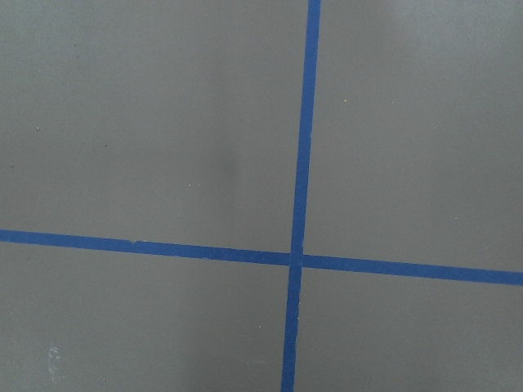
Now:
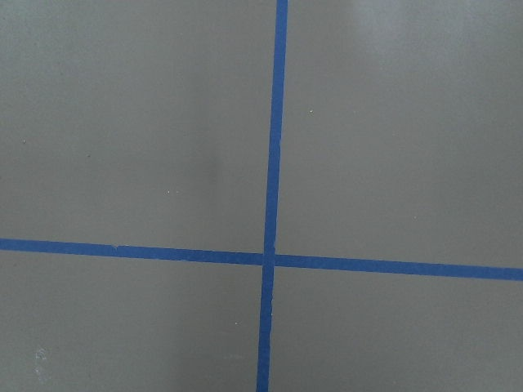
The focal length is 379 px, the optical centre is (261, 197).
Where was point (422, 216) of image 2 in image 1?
[464, 217]
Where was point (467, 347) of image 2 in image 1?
[509, 359]
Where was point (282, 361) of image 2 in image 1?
[308, 368]
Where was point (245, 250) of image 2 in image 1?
[271, 249]
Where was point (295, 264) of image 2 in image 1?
[324, 265]
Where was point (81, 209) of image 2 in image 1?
[97, 201]
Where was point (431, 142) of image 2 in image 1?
[476, 137]
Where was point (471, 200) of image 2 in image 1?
[519, 201]
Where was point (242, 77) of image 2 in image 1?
[271, 63]
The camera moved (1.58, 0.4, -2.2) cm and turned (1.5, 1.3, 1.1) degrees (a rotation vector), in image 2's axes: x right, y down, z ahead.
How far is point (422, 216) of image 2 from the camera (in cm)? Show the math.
Match in image 1: (464, 217)
Lens distortion: small
With the camera's turn undone = (464, 217) rotated by (-1.5, -1.3, -1.1) degrees = (454, 223)
Parallax in x = 454 − 422 = 32 px
Pixels from centre = 454 − 261 = 193 px
Depth = (focal length × move right − pixels from centre × move ahead) ÷ parallax = (379 × 1.58 − 193 × (-2.2)) ÷ 32 = (598.82 − (-424.6)) ÷ 32 = 1023.42 ÷ 32 = 32.0 cm
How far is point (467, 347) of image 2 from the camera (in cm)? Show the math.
Match in image 1: (509, 359)
Lens distortion: small
With the camera's turn undone = (509, 359) rotated by (-1.5, -1.3, -1.1) degrees = (503, 364)
Parallax in x = 503 − 467 = 36 px
Pixels from centre = 503 − 261 = 242 px
Depth = (focal length × move right − pixels from centre × move ahead) ÷ parallax = (379 × 1.58 − 242 × (-2.2)) ÷ 36 = (598.82 − (-532.4)) ÷ 36 = 1131.22 ÷ 36 = 31.4 cm
